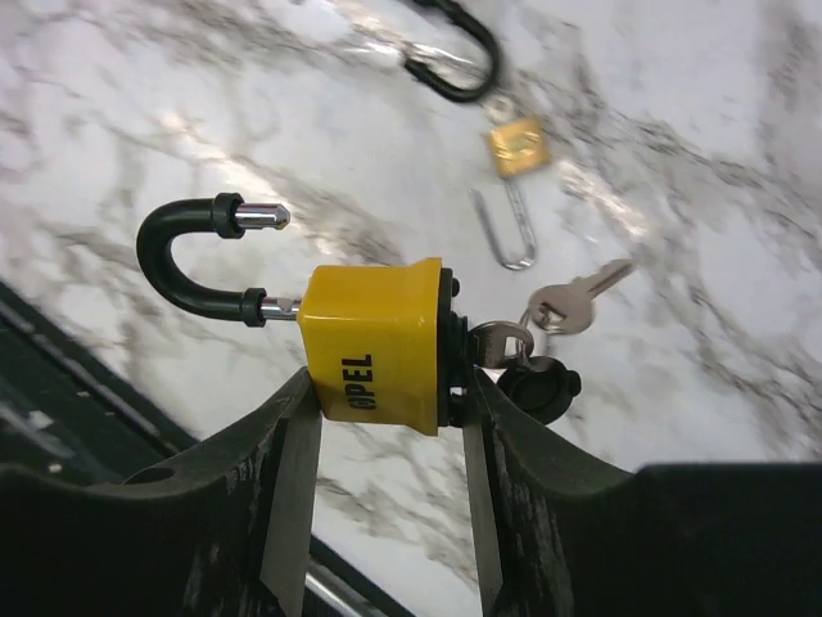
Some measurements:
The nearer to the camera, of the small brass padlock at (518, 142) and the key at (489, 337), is the key.
